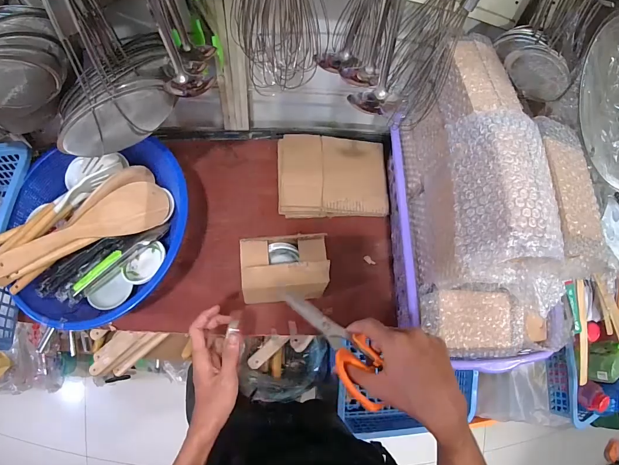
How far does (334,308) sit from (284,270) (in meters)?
0.161

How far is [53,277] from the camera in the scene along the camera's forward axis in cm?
49.5

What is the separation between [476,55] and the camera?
0.401m

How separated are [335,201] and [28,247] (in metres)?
0.533

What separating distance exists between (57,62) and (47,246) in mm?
292

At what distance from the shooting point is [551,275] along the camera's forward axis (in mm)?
415

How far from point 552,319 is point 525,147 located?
0.345 meters

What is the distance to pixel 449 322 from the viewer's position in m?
0.457

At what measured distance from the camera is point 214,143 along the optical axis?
0.716m

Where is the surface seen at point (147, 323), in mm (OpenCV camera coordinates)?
(-269, 150, 545)

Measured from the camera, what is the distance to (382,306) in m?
0.624

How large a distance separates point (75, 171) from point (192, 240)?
0.253m

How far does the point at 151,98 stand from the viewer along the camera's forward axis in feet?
1.259

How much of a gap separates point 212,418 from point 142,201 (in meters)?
0.370

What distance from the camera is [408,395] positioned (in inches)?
12.13

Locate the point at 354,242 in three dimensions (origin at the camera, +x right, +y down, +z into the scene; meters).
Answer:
(0.085, 0.018, 0.676)

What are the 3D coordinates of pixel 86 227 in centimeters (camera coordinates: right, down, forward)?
(-34.6, -1.5, 48.8)

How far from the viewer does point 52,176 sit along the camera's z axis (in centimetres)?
56.8
